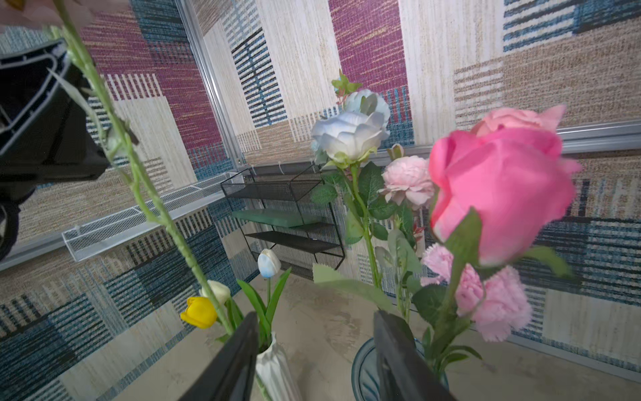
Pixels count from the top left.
Question: Is the gripper situated to the left of the yellow tulip seen at <201, 315>?
Answer: No

Question: I need the soft pink rose seen at <406, 176> at the yellow tulip seen at <201, 315>. Do I move it left or right in the picture?
Answer: Left

Question: If the soft pink rose seen at <406, 176> were picked up and set down at the frilly pink carnation seen at <504, 311>, which way would it have moved across the image: left or right?
Answer: Right

Question: to bring the frilly pink carnation seen at <504, 311> to the soft pink rose seen at <406, 176>, closer to camera or farther from camera?
Answer: Farther

Question: hey, quick one: if someone slid the yellow tulip seen at <201, 315> over to the frilly pink carnation seen at <504, 311>, would it be getting closer to the camera or farther from it?
Answer: Closer

